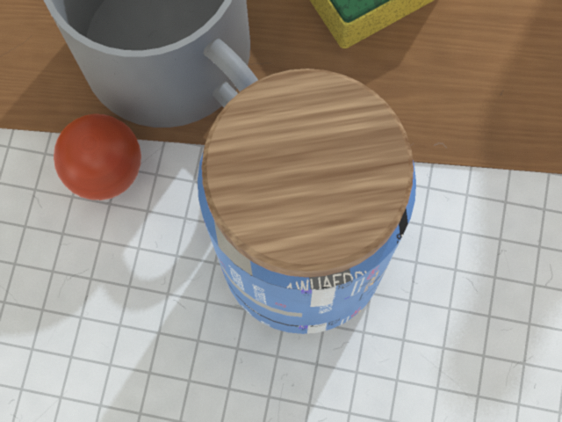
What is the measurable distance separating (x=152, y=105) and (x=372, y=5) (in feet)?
0.396

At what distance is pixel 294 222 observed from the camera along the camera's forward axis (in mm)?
326

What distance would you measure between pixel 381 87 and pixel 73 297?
0.193 metres

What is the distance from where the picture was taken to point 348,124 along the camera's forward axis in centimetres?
33.6

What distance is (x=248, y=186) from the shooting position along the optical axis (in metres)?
0.330

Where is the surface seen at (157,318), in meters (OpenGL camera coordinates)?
(-0.062, -0.054, -0.468)

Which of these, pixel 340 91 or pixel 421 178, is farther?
pixel 421 178

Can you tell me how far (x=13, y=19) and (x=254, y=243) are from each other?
0.256m

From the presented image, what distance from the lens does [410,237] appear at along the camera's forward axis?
0.477 m

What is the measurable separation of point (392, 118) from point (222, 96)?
0.499ft

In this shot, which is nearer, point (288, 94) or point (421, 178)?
point (288, 94)

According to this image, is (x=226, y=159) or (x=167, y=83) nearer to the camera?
(x=226, y=159)

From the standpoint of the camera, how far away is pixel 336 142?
13.14 inches

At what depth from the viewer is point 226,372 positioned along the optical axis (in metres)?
0.461

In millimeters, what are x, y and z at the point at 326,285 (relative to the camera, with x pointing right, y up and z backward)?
(16, -27, -340)

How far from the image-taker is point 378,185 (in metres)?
0.330

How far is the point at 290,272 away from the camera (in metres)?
0.328
